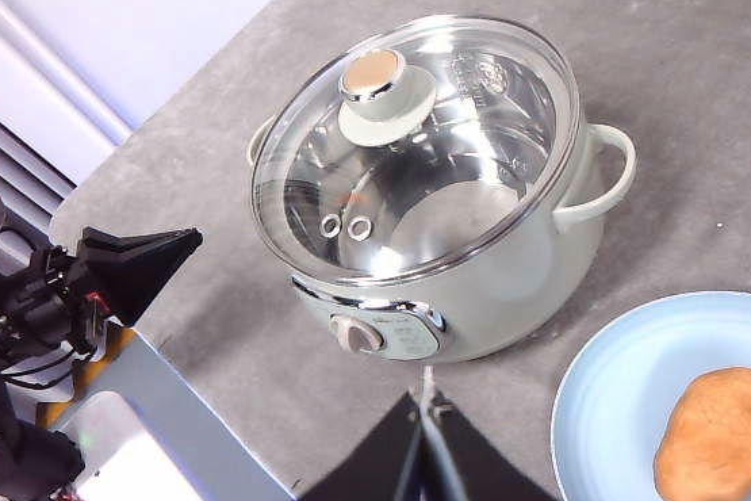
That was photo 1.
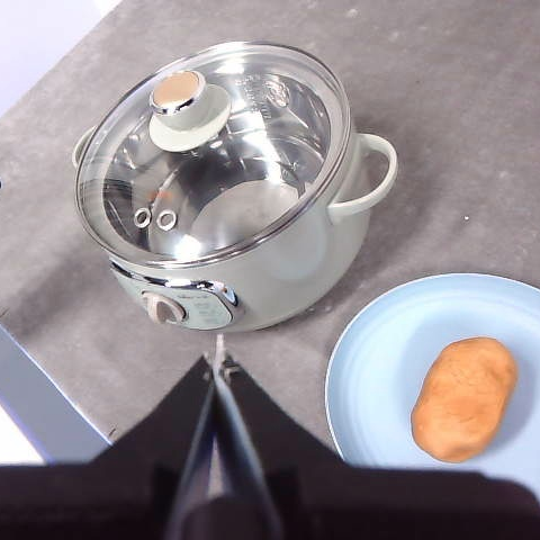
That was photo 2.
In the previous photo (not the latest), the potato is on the right.
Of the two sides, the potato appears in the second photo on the right.
